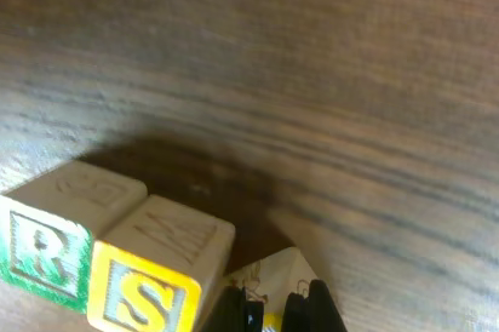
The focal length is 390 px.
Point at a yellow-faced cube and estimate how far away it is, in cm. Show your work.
Pixel: (161, 253)
Endpoints: (94, 246), (207, 294)
Apparent span = sqrt((207 - 94)^2 + (294 - 246)^2) = 123 px
Real span ≈ 3.1 cm
Depth = focal length * real span / apparent span = 390 * 3.1 / 123 = 9.8 cm
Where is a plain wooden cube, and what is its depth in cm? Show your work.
Pixel: (67, 205)
Endpoints: (26, 288), (88, 164)
Apparent span = sqrt((88 - 26)^2 + (288 - 164)^2) = 139 px
Real span ≈ 4.0 cm
Depth = focal length * real span / apparent span = 390 * 4.0 / 139 = 11.2 cm
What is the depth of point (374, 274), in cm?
11.6
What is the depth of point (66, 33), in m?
0.116
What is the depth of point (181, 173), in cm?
12.2
